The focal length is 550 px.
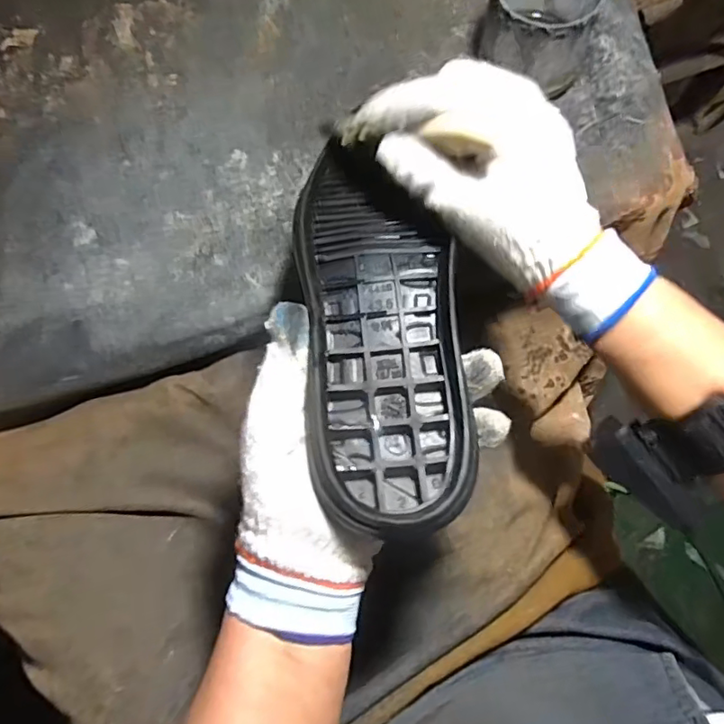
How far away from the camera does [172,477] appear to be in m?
0.476

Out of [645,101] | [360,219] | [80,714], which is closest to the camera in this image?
[360,219]

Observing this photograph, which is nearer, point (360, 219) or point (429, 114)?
point (429, 114)

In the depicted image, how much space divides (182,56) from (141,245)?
0.196 m

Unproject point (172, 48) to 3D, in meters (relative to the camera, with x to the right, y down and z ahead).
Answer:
(-0.178, -0.296, 0.512)

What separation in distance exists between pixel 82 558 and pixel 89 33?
47.2cm

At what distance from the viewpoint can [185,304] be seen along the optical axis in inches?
17.72

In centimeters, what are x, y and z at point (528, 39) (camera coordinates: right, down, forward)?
(12.8, -24.8, 40.8)

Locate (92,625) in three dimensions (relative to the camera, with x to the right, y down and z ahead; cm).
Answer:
(-19.3, 18.8, 40.9)

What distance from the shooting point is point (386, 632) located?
42.9cm

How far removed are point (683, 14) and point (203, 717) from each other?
2.915 ft

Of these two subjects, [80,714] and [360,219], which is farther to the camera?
[80,714]

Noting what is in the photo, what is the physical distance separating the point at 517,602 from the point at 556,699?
118mm

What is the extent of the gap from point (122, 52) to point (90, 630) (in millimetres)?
493

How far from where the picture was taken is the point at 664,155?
0.451m

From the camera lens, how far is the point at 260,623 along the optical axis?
0.275 metres

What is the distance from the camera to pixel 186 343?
45.0cm

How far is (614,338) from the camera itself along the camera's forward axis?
304 millimetres

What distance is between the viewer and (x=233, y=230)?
1.513 feet

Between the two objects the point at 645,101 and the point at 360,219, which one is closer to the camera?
the point at 360,219

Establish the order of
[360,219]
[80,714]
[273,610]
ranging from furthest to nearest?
[80,714] > [360,219] > [273,610]

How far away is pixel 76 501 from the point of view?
42.8 cm
